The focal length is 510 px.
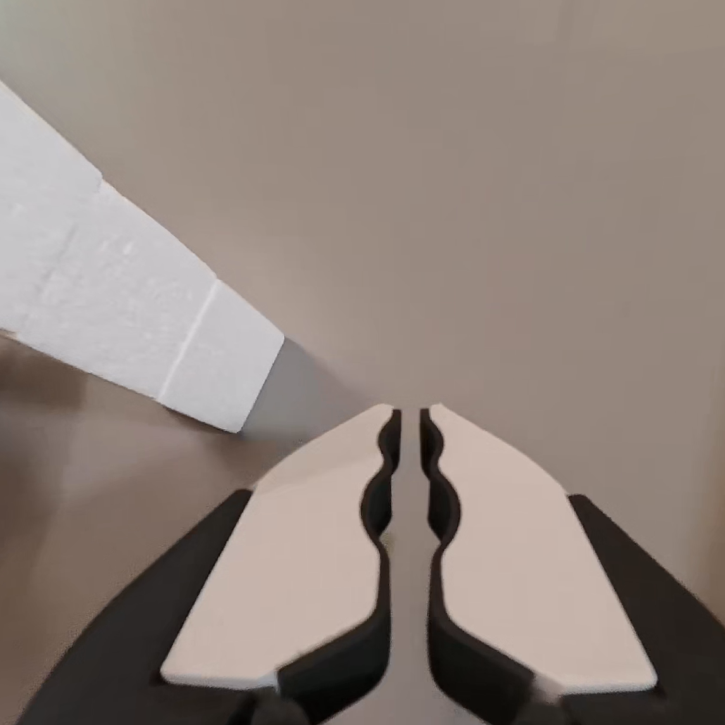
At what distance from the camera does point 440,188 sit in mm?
236

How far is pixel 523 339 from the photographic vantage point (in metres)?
0.20

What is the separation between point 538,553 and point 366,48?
0.912ft

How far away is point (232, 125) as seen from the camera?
0.30 metres

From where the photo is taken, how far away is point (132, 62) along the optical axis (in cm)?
34.5

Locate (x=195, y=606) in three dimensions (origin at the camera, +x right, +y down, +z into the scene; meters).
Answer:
(-0.024, 0.036, 0.072)

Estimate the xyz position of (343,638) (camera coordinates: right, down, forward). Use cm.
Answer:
(-0.2, 3.8, 6.5)

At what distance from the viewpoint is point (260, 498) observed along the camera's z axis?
0.09 meters

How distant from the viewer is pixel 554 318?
7.65 inches

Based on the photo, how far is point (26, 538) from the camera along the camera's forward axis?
0.24 metres

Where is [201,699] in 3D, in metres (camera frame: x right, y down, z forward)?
(-0.019, 0.042, 0.059)

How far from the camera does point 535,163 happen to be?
225 millimetres

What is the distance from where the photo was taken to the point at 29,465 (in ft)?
0.84

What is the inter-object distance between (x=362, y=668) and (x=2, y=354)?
29.3cm
